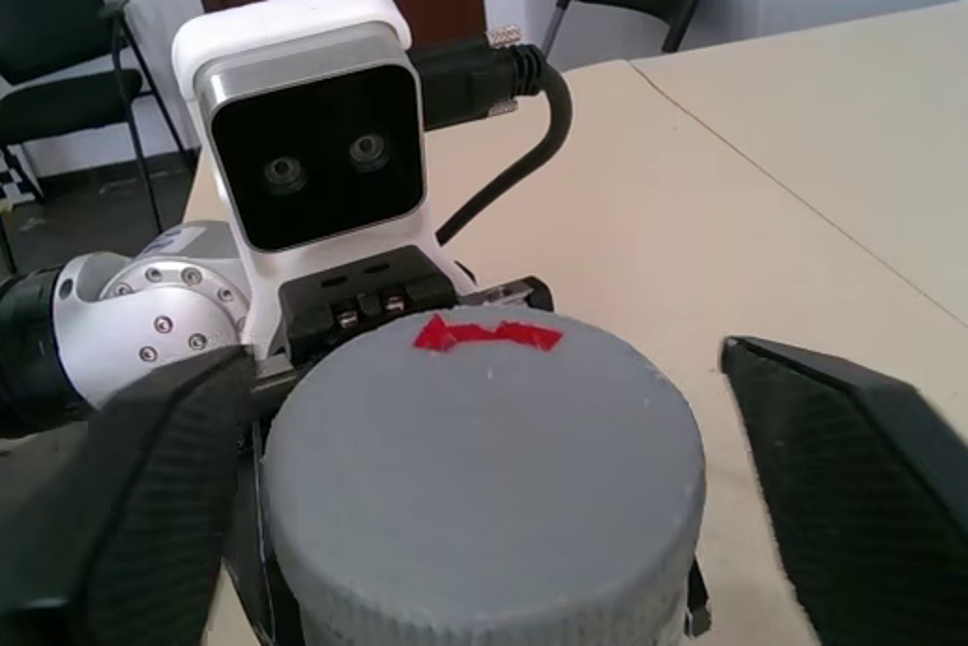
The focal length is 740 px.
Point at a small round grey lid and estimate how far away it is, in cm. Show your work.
Location: (487, 502)
Edge pixels: (266, 493), (703, 493)
Apparent size = 703 - 266 = 437 px
Real size ≈ 4.6 cm
Distance from the camera = focal length × real size / apparent size = 740 × 4.6 / 437 = 7.8 cm
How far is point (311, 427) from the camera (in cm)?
8.7
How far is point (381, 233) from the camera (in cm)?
17.1
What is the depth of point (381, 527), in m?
0.075
